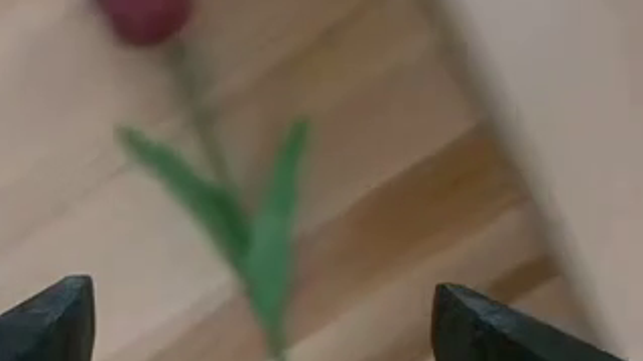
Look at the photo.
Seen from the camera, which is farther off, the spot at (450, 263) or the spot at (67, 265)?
the spot at (450, 263)
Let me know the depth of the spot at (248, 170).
approx. 28.5 centimeters
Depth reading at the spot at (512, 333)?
approx. 9.0 centimeters
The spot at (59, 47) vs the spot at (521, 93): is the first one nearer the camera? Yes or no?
no
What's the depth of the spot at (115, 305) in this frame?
approx. 27.6 centimeters
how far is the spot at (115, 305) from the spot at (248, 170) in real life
approx. 8.4 centimeters
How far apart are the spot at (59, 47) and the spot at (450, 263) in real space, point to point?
approx. 20.2 centimeters
